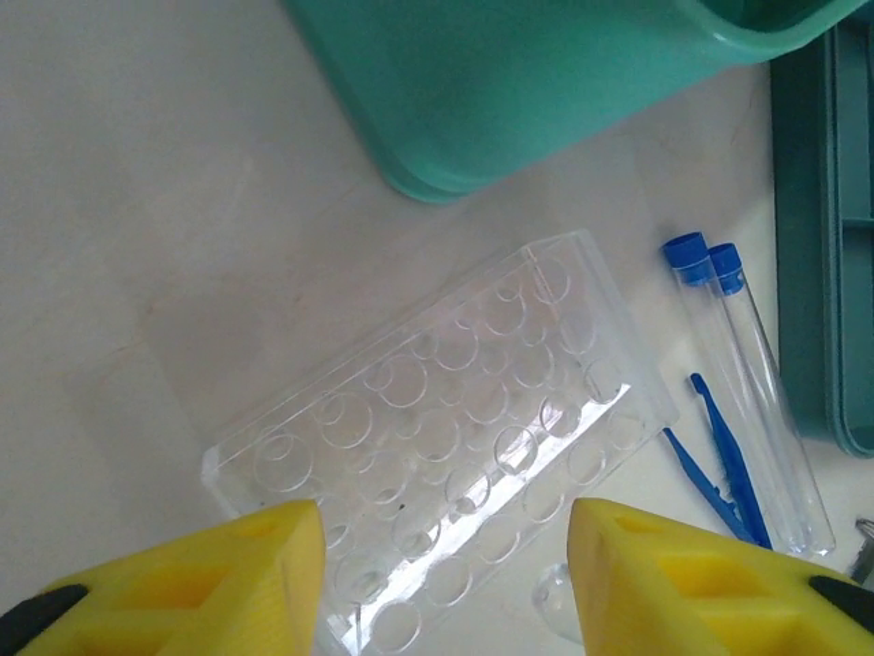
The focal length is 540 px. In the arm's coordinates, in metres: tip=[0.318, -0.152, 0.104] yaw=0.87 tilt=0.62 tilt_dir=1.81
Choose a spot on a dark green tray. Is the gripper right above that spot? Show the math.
Dark green tray: pixel (821, 82)
Spot straight below the gripper: (342, 446)
Error right in the image: about 0.204 m
Error up in the image: about 0.143 m
Image right, in the arm's axes = (cos(yaw), sin(yaw)) = (cos(0.87), sin(0.87)) = (0.645, 0.764)
Image up, in the arm's axes = (-sin(yaw), cos(yaw)) = (-0.764, 0.645)
Move = error right * image right + error up * image up = 0.204 * (0.645, 0.764) + 0.143 * (-0.764, 0.645) = (0.022, 0.248) m
Target = tip + move = (0.318, -0.152) + (0.022, 0.248) = (0.340, 0.096) m
Length of the move = sqrt(0.022^2 + 0.248^2) = 0.249 m
Lined up (within 0.02 m)? 0.249 >= 0.02, so no
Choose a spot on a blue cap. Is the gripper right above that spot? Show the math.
Blue cap: pixel (687, 256)
Spot straight below the gripper: (342, 446)
Error right in the image: about 0.141 m
Error up in the image: about 0.067 m
Image right, in the arm's axes = (cos(yaw), sin(yaw)) = (cos(0.87), sin(0.87)) = (0.645, 0.764)
Image up, in the arm's axes = (-sin(yaw), cos(yaw)) = (-0.764, 0.645)
Move = error right * image right + error up * image up = 0.141 * (0.645, 0.764) + 0.067 * (-0.764, 0.645) = (0.040, 0.151) m
Target = tip + move = (0.318, -0.152) + (0.040, 0.151) = (0.358, -0.001) m
Length of the move = sqrt(0.040^2 + 0.151^2) = 0.156 m
Lined up (within 0.02 m)? 0.156 >= 0.02, so no
